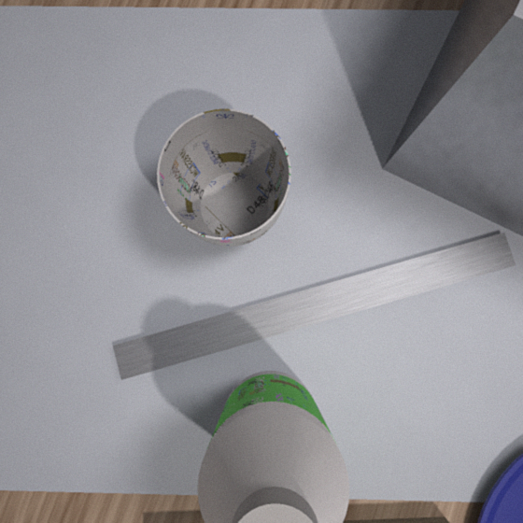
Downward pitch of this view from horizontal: 84 degrees
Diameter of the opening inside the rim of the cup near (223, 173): 3 inches
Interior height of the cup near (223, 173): 3 inches
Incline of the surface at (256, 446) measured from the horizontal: 59 degrees
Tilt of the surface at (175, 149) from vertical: 1 degree
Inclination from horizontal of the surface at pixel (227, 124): 88 degrees
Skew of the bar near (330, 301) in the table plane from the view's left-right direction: 16 degrees
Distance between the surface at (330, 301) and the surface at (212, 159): 5 inches
